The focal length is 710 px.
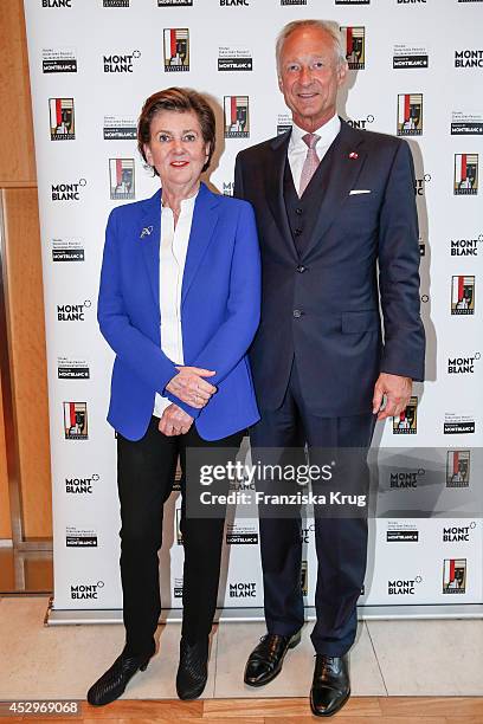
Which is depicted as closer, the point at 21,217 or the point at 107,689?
the point at 107,689

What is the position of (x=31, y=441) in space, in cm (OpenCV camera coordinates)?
(-95, 36, 319)

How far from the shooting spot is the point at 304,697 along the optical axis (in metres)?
2.20

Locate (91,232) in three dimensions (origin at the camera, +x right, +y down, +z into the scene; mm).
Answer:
(-531, -460, 2508)

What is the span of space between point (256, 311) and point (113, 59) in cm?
110

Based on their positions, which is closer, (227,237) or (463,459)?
(227,237)

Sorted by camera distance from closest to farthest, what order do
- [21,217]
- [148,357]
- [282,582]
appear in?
[148,357] → [282,582] → [21,217]

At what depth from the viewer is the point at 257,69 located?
2416 millimetres

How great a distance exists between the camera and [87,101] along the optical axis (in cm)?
243

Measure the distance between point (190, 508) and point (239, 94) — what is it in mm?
1403

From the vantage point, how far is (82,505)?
2658 millimetres

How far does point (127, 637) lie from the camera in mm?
2168

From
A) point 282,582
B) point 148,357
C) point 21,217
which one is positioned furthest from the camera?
point 21,217

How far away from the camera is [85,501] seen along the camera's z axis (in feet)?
8.72

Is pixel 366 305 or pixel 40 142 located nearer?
pixel 366 305

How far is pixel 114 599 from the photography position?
271 cm

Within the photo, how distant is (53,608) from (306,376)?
145cm

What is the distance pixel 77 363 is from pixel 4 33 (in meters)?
1.37

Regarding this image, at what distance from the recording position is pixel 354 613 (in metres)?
2.21

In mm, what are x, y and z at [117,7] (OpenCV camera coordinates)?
(-417, -1196, 2385)

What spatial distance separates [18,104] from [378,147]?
161 centimetres

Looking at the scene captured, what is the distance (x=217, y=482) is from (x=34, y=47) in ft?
5.20

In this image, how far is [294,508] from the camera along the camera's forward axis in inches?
87.8
